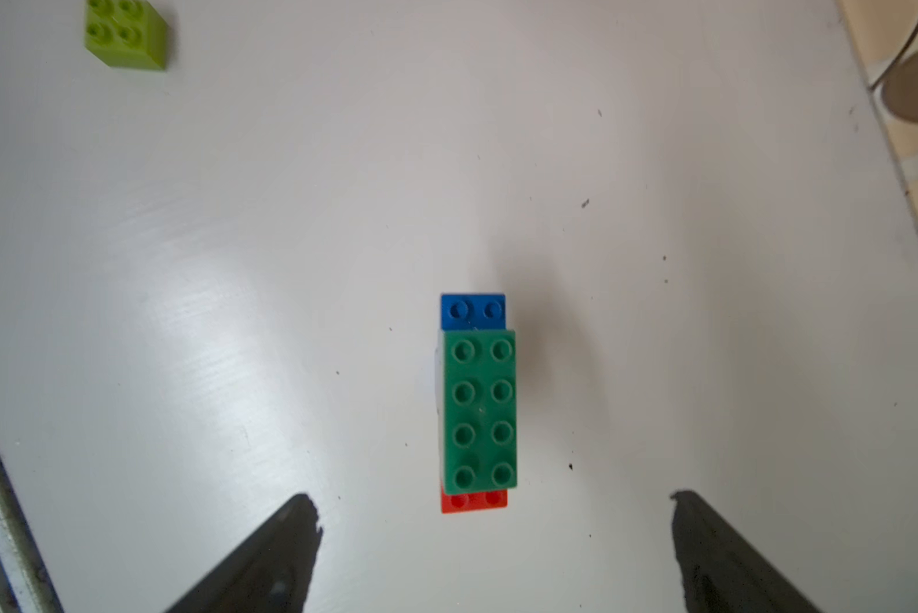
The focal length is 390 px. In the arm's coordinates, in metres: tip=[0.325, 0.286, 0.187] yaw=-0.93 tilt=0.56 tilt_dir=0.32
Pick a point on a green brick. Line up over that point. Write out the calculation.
Green brick: pixel (480, 410)
Going straight down, the gripper lands at: (457, 453)
Offset right in the picture ≈ 0.009 m
Offset up in the picture ≈ 0.015 m
Picture right, in the arm's axes = (cos(yaw), sin(yaw)) = (cos(-0.93), sin(-0.93)) = (0.598, -0.802)
Picture up, in the arm's axes = (-sin(yaw), cos(yaw)) = (0.802, 0.598)
Move = offset right · picture right + offset up · picture up = 0.009 · (0.598, -0.802) + 0.015 · (0.802, 0.598) = (0.017, 0.002) m
Target = tip + move = (0.325, 0.286) + (0.017, 0.002) = (0.342, 0.288) m
Length of the move = √(0.017² + 0.002²) = 0.017 m
Lined up before the move (within 0.02 m)? 0.017 < 0.02, so yes
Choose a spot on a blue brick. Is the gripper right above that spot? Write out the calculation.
Blue brick: pixel (471, 309)
Going straight down, the gripper lands at: (457, 453)
Offset right in the picture ≈ 0.007 m
Offset up in the picture ≈ 0.051 m
Picture right, in the arm's axes = (cos(yaw), sin(yaw)) = (cos(-0.93), sin(-0.93)) = (0.598, -0.802)
Picture up, in the arm's axes = (-sin(yaw), cos(yaw)) = (0.802, 0.598)
Move = offset right · picture right + offset up · picture up = 0.007 · (0.598, -0.802) + 0.051 · (0.802, 0.598) = (0.045, 0.025) m
Target = tip + move = (0.325, 0.286) + (0.045, 0.025) = (0.370, 0.311) m
Length of the move = √(0.045² + 0.025²) = 0.051 m
Lined up (within 0.02 m)? 0.051 ≥ 0.02, so no
